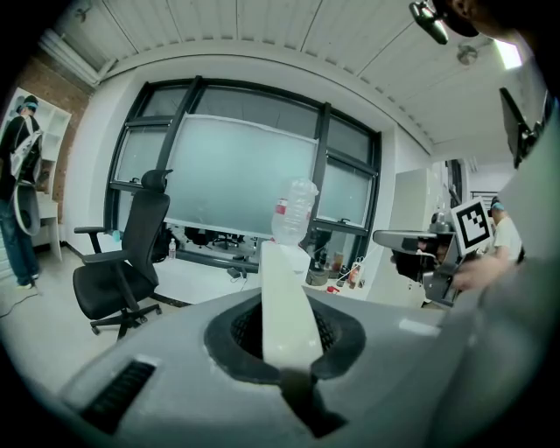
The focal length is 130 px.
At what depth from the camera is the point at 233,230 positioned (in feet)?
4.51

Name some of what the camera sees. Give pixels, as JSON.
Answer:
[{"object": "white handle", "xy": [285, 293]}]

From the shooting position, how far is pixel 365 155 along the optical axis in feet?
5.28

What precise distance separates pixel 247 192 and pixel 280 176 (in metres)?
0.40

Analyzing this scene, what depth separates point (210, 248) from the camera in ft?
5.40

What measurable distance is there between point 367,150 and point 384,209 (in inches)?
36.98

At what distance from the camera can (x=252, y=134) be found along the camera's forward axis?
4.197 ft

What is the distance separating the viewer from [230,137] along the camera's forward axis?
1.24m

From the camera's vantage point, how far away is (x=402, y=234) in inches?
6.42

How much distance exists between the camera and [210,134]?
1197mm

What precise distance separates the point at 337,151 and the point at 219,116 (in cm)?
142.1

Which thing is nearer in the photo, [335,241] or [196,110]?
[196,110]

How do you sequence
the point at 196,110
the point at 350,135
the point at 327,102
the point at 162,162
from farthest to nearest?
the point at 350,135, the point at 327,102, the point at 196,110, the point at 162,162

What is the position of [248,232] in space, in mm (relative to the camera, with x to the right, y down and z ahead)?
(-342, 115, 1410)

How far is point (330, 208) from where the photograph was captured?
148.7 cm

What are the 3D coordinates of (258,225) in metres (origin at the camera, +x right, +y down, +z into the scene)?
(-0.237, 0.039, 1.419)

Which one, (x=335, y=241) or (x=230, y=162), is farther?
(x=335, y=241)

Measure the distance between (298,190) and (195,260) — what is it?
1299 mm
